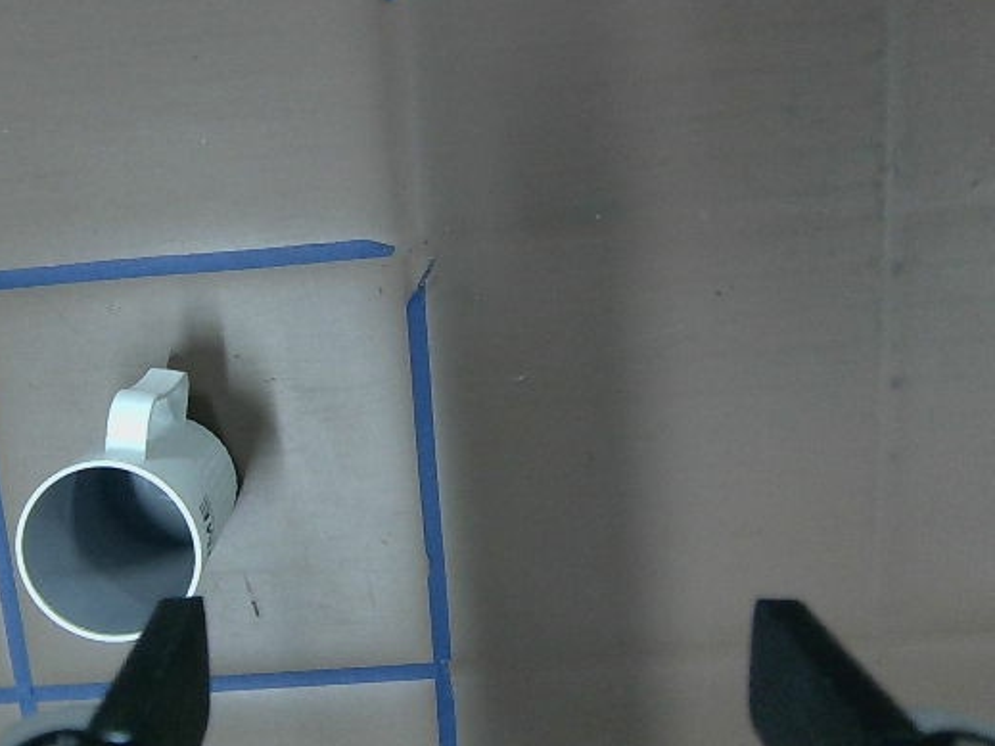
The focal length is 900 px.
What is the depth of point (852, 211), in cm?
44.7
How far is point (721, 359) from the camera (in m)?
0.463
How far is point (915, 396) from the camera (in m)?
0.465
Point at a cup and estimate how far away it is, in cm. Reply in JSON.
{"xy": [119, 532], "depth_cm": 47.2}
